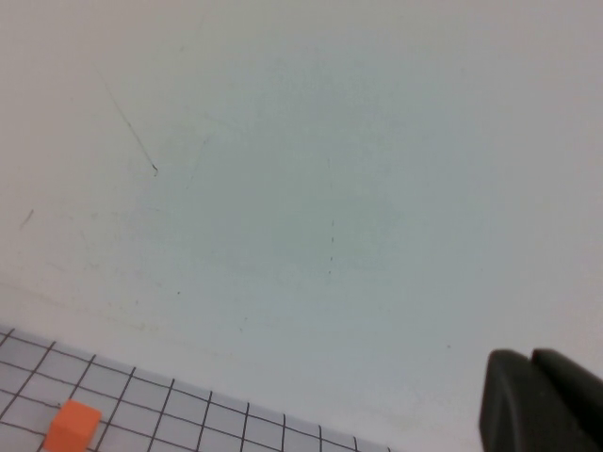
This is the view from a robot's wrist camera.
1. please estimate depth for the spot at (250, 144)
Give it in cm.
~53.6 cm
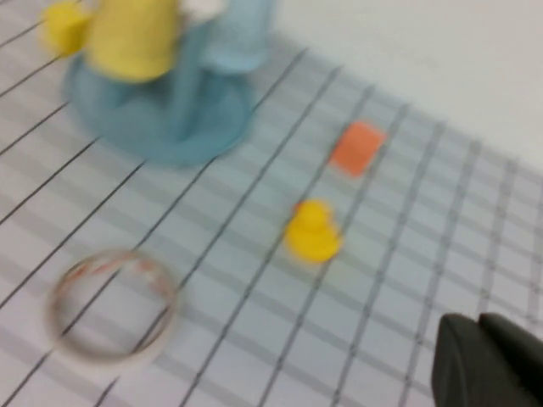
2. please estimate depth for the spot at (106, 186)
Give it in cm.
~41.9 cm
